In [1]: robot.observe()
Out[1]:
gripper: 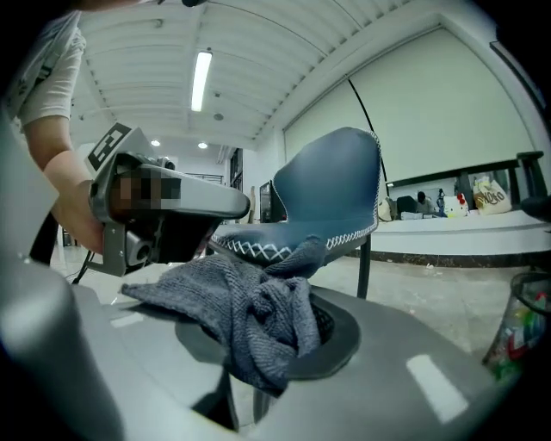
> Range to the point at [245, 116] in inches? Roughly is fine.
101
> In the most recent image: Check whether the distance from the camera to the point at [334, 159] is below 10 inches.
No.
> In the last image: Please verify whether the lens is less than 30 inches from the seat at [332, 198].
Yes.
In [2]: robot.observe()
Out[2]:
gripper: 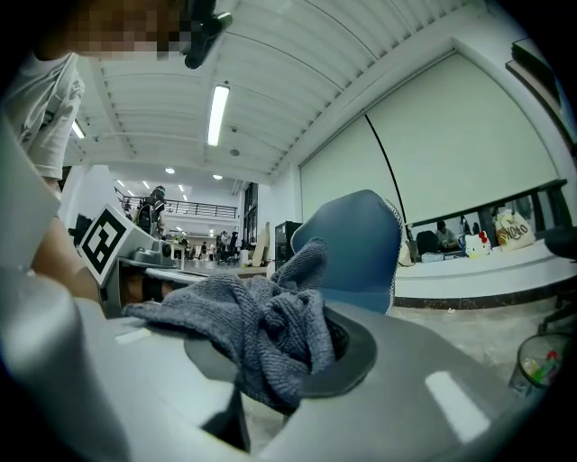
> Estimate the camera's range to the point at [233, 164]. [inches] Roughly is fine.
130
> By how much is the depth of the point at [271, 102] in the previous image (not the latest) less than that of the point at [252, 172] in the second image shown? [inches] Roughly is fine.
56
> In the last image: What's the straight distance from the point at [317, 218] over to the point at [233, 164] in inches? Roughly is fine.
137
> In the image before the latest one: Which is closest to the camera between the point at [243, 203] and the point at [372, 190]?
point at [243, 203]
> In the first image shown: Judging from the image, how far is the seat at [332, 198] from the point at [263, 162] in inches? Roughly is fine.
126
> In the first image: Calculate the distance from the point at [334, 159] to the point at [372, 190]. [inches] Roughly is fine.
7
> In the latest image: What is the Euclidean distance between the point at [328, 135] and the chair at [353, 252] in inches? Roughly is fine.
99
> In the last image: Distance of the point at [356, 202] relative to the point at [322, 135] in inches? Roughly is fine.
92
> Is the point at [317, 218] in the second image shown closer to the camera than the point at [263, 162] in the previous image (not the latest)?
Yes.
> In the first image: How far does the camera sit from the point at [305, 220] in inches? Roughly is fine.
20
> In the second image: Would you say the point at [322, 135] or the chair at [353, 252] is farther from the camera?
point at [322, 135]
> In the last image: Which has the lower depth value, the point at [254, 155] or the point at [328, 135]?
point at [328, 135]
